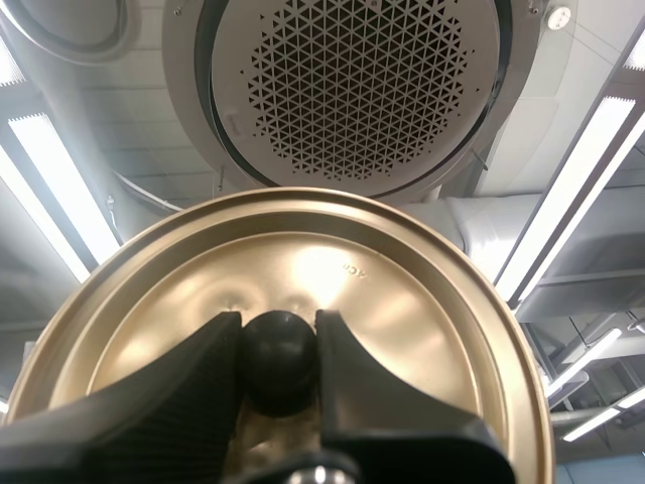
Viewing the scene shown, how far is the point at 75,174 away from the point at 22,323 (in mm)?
1194

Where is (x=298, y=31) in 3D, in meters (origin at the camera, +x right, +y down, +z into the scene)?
(-0.069, -0.471, 0.876)

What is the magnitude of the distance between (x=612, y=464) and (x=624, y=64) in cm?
350.4

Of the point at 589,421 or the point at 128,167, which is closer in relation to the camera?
the point at 128,167

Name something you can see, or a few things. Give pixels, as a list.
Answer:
- gold lid (423, 304)

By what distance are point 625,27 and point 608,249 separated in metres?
1.10

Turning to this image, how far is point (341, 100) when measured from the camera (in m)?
1.01

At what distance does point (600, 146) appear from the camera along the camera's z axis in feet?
4.25

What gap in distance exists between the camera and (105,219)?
4.645 feet

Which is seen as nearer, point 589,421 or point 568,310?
point 568,310

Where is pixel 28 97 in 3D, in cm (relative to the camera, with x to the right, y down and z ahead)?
(-77.6, -37.1, 100.1)

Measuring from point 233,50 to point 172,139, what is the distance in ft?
3.86

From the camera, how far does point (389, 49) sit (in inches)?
36.34

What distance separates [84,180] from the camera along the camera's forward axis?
1287mm

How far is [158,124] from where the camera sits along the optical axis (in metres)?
1.88

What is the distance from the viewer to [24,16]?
2.950 feet

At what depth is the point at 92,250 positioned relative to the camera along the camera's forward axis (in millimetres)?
1513

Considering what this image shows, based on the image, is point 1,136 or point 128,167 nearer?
point 1,136
